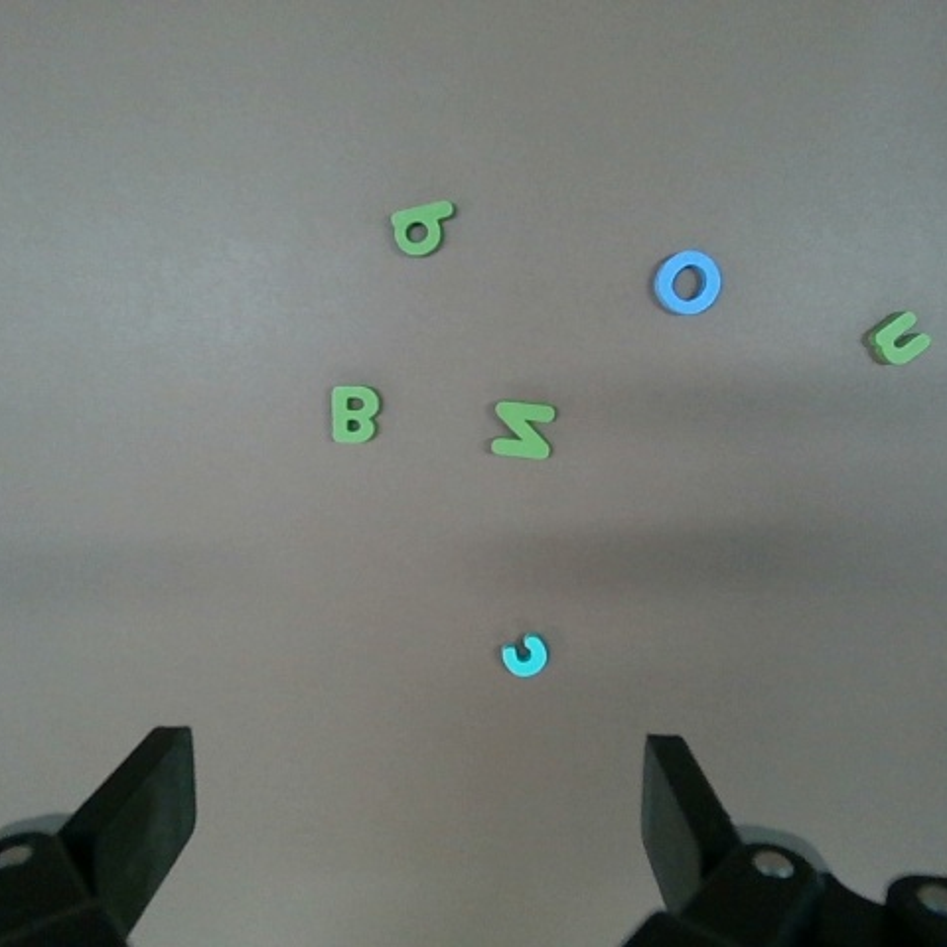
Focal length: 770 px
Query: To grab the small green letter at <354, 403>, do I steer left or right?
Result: Left
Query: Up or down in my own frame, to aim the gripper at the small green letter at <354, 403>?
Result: Up
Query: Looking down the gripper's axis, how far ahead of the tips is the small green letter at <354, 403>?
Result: 0.265 m
